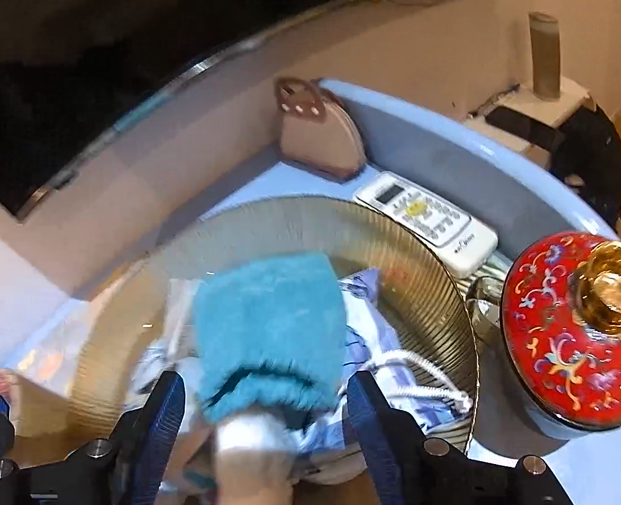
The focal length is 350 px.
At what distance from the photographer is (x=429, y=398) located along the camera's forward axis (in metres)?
0.157

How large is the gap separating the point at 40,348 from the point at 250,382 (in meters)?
0.418

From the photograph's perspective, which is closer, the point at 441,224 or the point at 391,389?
the point at 391,389

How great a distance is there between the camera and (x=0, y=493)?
3.8 cm

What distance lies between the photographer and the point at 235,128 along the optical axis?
42.5 cm

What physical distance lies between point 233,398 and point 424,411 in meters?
0.093

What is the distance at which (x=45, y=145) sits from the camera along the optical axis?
0.225 meters

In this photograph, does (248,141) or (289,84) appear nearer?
(289,84)

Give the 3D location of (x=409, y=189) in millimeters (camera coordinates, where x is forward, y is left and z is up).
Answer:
(311, -92, 58)

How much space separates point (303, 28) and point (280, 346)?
40.8 cm

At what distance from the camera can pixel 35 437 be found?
0.499 ft

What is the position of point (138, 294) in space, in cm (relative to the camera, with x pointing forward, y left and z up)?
(26.8, 14.5, -3.4)

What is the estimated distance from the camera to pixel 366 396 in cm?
9.9

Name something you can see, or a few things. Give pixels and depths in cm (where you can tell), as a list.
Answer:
- small handbag (316,131): 35.1 cm
- red lidded jar (583,330)
- beige plush (254,495): 13.4 cm
- teal pouch (271,330)
- white remote (430,222): 27.9 cm

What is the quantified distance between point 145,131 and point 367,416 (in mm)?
391

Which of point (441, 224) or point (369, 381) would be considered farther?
point (441, 224)

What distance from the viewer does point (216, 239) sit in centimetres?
28.8

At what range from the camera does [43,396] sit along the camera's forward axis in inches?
7.15
